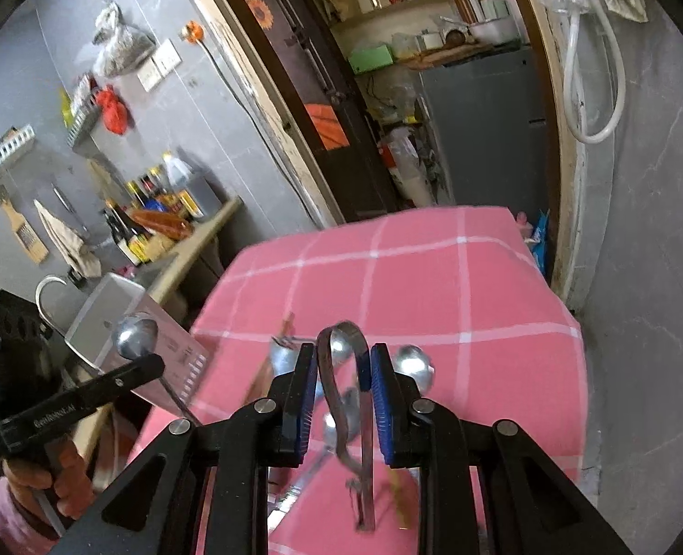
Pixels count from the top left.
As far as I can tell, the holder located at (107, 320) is 27.1 centimeters from the camera.
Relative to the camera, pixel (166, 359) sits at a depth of 28.7 centimeters.
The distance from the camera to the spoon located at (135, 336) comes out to 16.6 centimeters.
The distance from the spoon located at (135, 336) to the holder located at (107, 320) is 18.4 centimeters.
